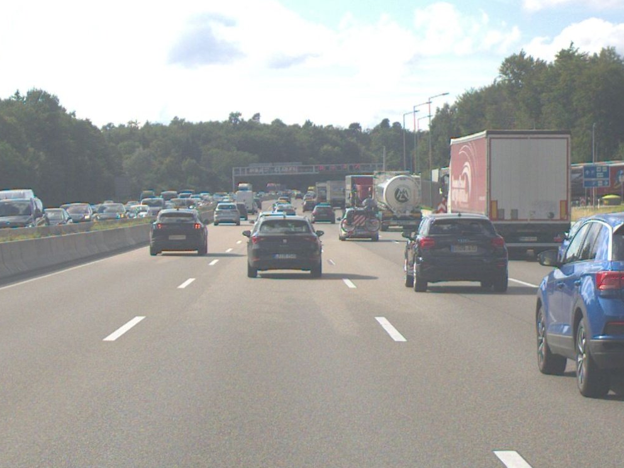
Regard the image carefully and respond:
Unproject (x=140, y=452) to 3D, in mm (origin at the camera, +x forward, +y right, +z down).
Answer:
(13779, -1097, 1389)

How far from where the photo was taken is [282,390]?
61.1ft

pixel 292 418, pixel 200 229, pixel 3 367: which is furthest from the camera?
pixel 200 229

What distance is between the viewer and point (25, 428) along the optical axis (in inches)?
597

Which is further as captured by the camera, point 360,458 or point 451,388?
point 451,388

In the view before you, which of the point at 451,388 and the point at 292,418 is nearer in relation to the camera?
the point at 292,418

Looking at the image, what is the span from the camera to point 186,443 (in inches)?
565

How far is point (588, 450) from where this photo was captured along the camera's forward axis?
13960 mm

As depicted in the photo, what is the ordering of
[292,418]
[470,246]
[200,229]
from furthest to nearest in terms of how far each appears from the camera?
1. [200,229]
2. [470,246]
3. [292,418]

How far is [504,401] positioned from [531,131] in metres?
47.1

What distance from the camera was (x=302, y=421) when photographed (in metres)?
15.8

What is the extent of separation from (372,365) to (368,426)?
6.16 m

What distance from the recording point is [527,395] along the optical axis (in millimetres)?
18087

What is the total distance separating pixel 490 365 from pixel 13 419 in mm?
6983

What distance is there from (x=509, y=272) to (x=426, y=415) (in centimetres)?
2335

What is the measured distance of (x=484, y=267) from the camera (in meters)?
39.4

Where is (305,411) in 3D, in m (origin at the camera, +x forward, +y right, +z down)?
(16.72, -0.05, 1.37)

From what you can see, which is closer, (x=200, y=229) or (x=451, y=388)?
(x=451, y=388)

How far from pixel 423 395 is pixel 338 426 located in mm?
2749

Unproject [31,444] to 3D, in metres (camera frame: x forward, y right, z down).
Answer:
(14.25, -1.85, 1.38)

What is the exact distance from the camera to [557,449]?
13.9 metres

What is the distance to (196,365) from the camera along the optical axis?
70.8 ft

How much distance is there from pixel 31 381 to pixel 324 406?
3593 mm
